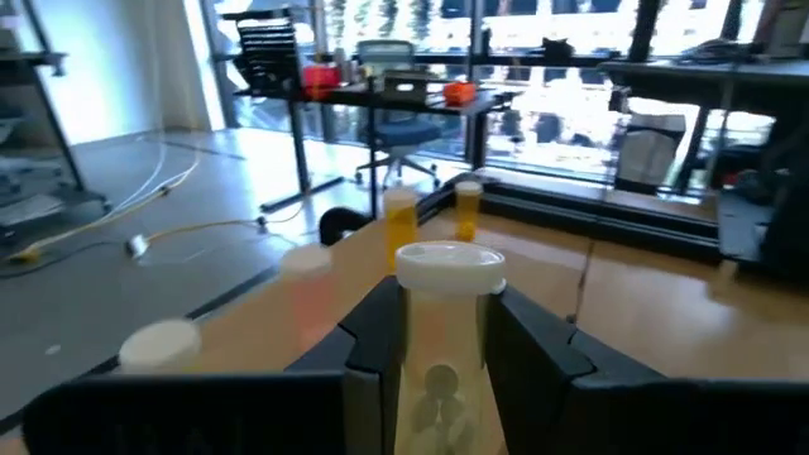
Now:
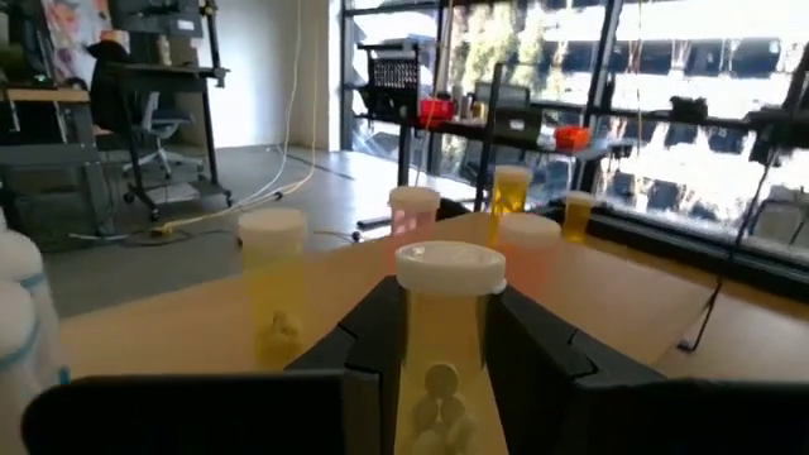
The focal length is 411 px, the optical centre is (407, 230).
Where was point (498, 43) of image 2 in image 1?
out of view
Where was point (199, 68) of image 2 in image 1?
[22, 55]
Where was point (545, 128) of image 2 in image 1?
[432, 87]
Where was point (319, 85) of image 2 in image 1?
[185, 59]
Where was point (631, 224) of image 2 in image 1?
[518, 199]
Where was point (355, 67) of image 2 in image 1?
[224, 32]
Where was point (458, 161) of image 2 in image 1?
[354, 120]
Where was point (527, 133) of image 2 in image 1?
[416, 94]
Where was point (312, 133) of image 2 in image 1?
[189, 113]
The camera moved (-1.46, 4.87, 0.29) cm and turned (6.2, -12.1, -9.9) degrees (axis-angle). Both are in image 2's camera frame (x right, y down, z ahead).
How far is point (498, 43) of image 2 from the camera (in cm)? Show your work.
Match in image 1: out of view, so can't triangulate
Depth by eye ≈ 233.5 cm
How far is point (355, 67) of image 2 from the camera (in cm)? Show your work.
Match in image 1: (224, 32)
Lens distortion: small
Without the rotation = (224, 32) rotated by (-6.2, 12.1, 9.9) degrees = (354, 76)
Parallax in y = 76 − 67 = 9 px, too small to triangulate
Depth by eye ≈ 255.3 cm
